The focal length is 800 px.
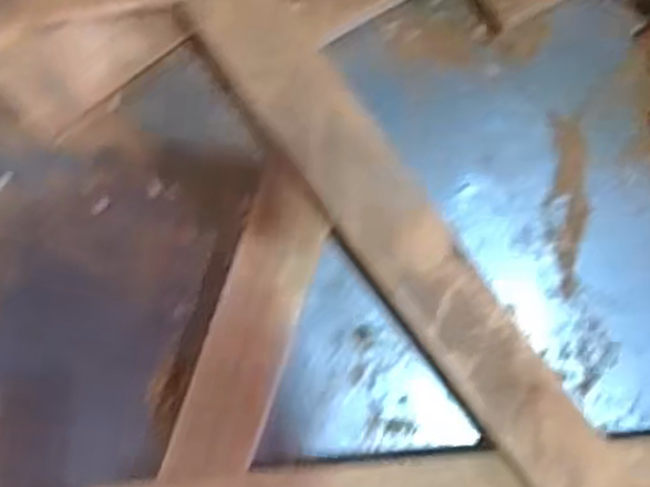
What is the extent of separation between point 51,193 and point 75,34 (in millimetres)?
101

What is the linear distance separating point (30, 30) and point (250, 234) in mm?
179

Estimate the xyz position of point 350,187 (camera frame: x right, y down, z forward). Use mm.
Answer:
(14, -31, 444)

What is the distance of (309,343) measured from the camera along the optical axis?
503 millimetres

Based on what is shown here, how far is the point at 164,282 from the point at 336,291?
0.111m

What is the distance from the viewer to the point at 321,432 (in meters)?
0.498

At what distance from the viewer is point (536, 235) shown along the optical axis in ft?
1.678

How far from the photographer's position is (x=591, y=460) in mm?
434

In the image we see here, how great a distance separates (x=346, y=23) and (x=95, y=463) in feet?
1.036

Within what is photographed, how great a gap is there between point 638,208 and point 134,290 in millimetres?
327

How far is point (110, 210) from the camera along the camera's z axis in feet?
1.706

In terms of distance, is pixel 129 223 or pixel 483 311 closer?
pixel 483 311

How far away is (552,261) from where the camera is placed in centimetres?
50.9

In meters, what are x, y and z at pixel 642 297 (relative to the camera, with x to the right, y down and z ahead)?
(0.200, 0.034, 0.502)

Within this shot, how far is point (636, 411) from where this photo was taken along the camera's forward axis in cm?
49.4

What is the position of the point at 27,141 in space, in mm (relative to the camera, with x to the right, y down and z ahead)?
(-193, -66, 525)

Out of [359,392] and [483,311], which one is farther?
[359,392]

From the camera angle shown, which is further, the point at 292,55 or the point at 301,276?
the point at 301,276

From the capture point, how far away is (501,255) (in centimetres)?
51.1

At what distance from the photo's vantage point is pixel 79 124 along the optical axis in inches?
20.65

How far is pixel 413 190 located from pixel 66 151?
0.764ft
